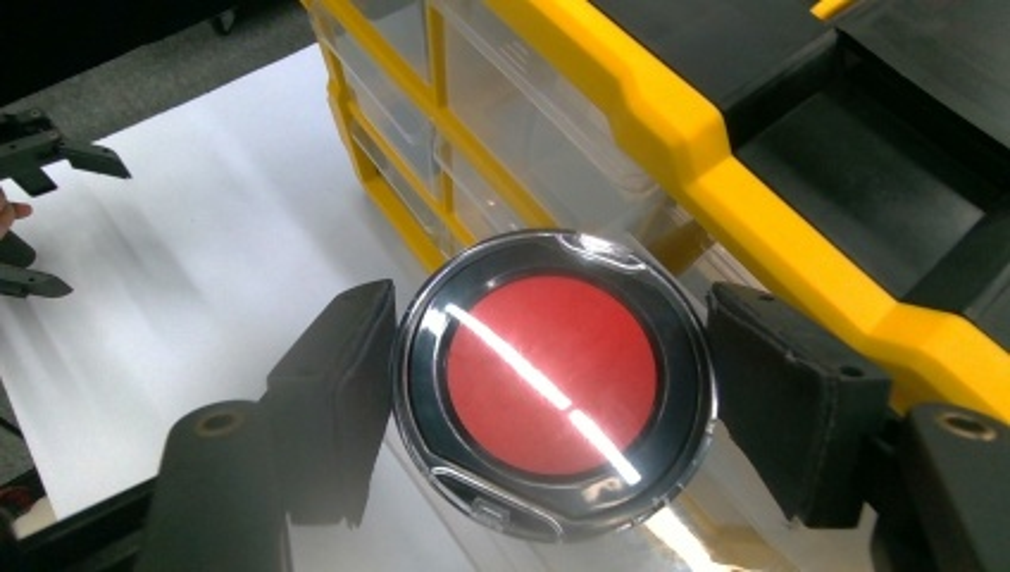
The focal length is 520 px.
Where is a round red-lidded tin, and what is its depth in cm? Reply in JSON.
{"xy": [556, 384], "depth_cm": 8.5}
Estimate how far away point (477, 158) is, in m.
0.240
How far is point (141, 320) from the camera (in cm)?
41.7
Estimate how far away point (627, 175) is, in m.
0.146
